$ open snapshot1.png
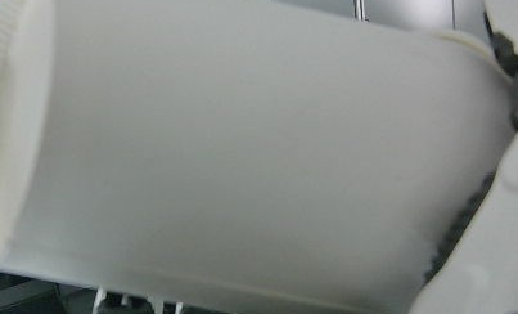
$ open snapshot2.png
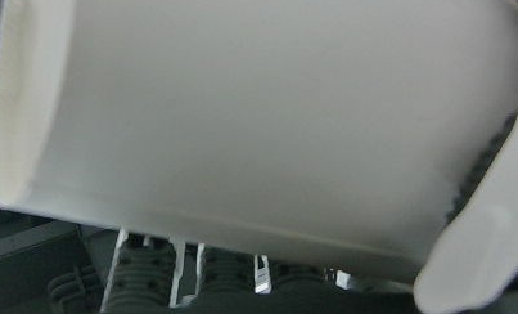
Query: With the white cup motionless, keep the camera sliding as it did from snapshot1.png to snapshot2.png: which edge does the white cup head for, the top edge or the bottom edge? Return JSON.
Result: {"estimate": "the top edge"}
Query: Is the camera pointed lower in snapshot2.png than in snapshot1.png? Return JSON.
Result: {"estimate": "yes"}
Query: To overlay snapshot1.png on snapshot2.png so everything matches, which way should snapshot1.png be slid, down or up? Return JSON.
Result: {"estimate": "up"}
